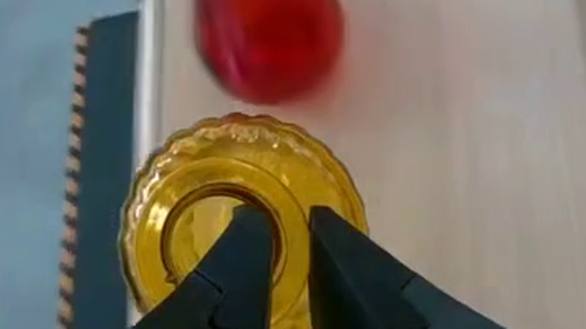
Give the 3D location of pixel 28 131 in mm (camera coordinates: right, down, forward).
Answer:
(-756, -94, 1469)

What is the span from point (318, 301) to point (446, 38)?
0.180m

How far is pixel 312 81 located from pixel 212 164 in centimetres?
13.4

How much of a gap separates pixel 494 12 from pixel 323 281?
19.3 centimetres

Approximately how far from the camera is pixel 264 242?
87 millimetres

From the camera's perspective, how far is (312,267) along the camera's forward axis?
99 millimetres

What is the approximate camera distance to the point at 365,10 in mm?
256

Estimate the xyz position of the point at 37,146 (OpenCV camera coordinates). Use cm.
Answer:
(-72.2, -5.1, 145.1)

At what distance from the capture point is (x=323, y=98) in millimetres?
251

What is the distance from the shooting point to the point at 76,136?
142.2cm

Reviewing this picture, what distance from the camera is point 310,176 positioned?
0.389 ft

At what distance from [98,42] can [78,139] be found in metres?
0.290

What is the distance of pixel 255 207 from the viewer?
0.111 meters

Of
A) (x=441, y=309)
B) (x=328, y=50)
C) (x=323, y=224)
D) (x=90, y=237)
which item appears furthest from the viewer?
(x=90, y=237)

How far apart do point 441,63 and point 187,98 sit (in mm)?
122

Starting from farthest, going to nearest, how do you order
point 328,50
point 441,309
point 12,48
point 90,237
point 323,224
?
1. point 12,48
2. point 90,237
3. point 328,50
4. point 323,224
5. point 441,309

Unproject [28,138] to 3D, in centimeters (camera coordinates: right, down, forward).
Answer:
(-75.3, -7.5, 146.3)

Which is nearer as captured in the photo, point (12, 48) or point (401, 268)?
point (401, 268)

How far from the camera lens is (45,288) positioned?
1348 millimetres

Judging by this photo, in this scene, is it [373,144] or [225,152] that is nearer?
[225,152]

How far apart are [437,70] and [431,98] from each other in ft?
0.044

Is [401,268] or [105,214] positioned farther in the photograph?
[105,214]

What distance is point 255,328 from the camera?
6.2 centimetres
